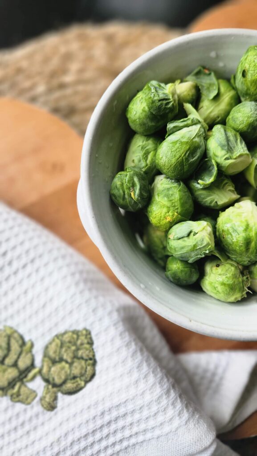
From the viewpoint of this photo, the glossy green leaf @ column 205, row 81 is 17.2 inches away.
